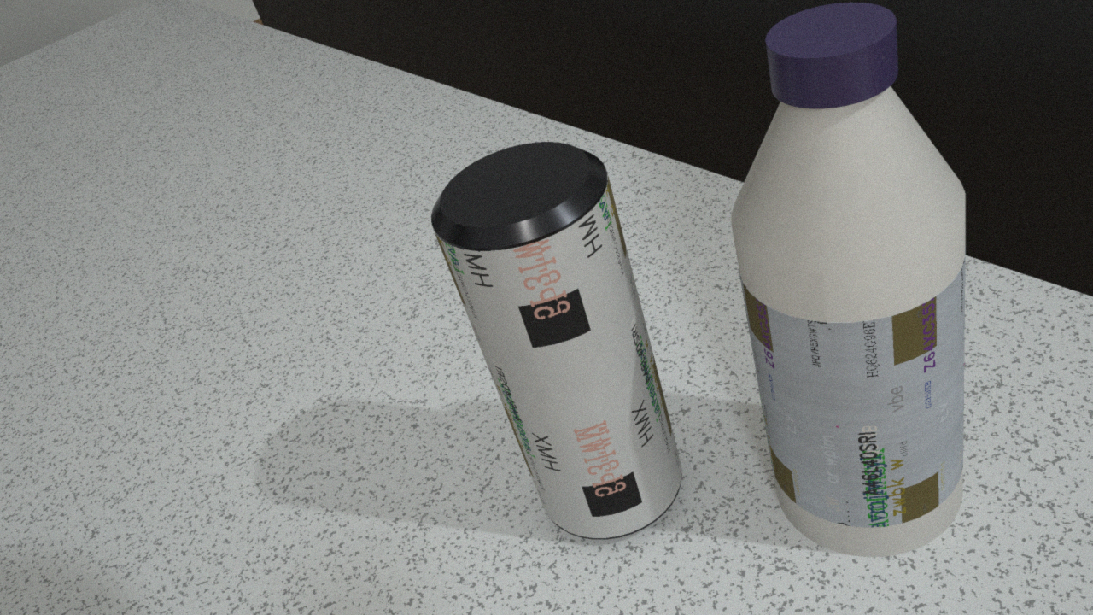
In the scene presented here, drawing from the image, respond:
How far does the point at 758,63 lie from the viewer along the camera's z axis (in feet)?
1.904

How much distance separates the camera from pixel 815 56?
0.214 m

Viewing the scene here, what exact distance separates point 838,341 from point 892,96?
6.3 centimetres

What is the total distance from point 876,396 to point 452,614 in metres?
0.162

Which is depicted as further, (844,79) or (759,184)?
(759,184)

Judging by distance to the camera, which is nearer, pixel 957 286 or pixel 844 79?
pixel 844 79

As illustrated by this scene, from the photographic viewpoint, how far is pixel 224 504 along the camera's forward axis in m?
0.397

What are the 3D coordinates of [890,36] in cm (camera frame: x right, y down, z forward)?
(7.9, -6.2, 21.5)

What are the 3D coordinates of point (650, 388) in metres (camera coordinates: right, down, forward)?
(0.033, 0.026, 0.302)

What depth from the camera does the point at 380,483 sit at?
38.2cm

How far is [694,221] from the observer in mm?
471

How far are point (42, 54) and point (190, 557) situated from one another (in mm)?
922

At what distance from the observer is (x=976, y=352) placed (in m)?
0.354

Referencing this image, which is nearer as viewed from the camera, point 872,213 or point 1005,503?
point 872,213

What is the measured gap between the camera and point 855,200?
0.227 meters

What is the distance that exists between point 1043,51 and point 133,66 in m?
0.838

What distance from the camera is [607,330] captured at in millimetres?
276
